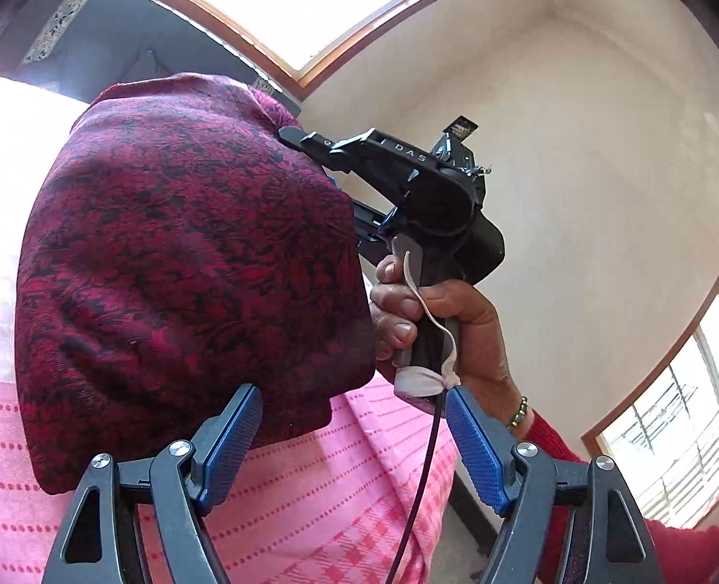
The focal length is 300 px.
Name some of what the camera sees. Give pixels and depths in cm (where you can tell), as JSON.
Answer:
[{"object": "maroon patterned garment", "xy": [182, 251]}, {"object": "floor", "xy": [454, 551]}, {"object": "pink checked bedsheet", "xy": [328, 513], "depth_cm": 18.1}]

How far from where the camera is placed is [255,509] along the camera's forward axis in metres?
0.143

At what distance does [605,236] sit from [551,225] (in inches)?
13.41

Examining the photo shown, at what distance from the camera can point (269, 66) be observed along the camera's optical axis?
1126 millimetres

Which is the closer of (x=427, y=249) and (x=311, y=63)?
(x=427, y=249)

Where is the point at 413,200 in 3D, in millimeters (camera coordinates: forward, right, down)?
(203, 38, -65)

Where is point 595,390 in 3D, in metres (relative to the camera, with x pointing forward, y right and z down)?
(1.165, 1.274, 0.503)

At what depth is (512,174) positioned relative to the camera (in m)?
1.486

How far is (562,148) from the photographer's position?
133.9 centimetres

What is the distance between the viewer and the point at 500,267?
148.0 cm

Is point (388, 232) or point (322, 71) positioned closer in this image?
point (388, 232)

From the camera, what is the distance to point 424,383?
0.582 ft

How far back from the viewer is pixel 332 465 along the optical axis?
225 millimetres

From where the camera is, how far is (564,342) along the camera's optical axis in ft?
4.217

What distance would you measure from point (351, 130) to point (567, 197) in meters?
1.381

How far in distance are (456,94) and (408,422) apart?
2121 millimetres

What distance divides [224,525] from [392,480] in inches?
7.49

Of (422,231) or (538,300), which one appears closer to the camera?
(422,231)
